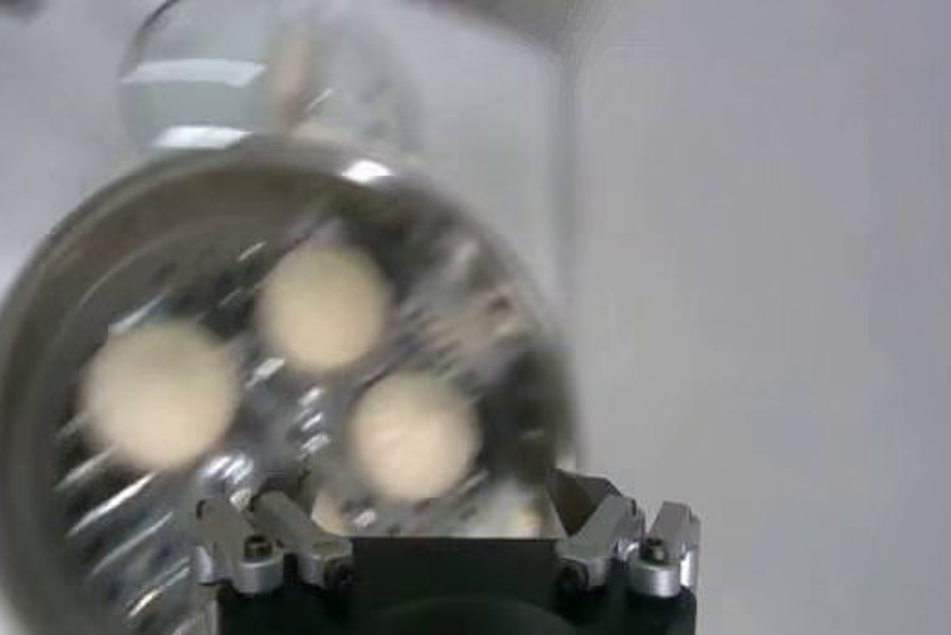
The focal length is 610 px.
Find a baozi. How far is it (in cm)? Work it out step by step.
Position in the image: (324, 304)
Endpoints: (268, 337), (380, 274)
Apparent size = sqrt((380 - 268)^2 + (337 - 274)^2) = 129 px
Actual size ≈ 7.8 cm
Depth = focal length * actual size / apparent size = 610 * 7.8 / 129 = 36.9 cm
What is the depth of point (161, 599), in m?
0.297
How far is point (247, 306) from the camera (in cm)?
36.5
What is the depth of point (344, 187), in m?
0.367
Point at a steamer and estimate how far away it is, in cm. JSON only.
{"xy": [35, 368], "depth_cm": 29.9}
